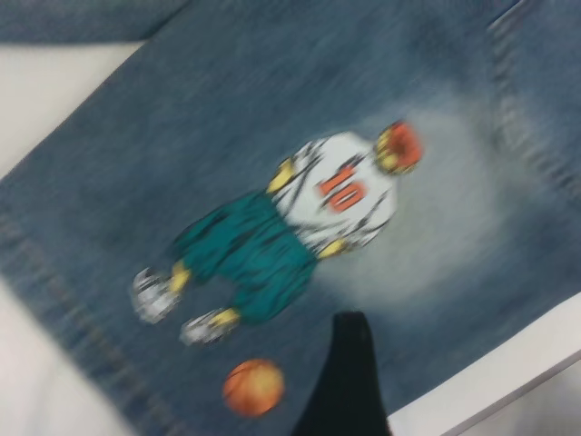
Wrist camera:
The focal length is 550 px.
### What's the depth to the orange ball at pixel (253, 386)?
Options: 27.8 cm | 17.1 cm
27.8 cm

### What distance separates the spot at (99, 190) from the camera?
Options: 26.9 cm | 68.9 cm | 43.0 cm | 110.3 cm
26.9 cm

### Measure the straight-line distance from the orange ball at pixel (253, 386) to the spot at (125, 222).
Options: 4.7 cm | 10.2 cm
10.2 cm

### From the viewpoint of this shot, is the spot at (221, 361) under 13 cm away?
Options: Yes | No
No

### is the spot at (181, 209) further away than 10 cm from cam
Options: No | Yes
Yes

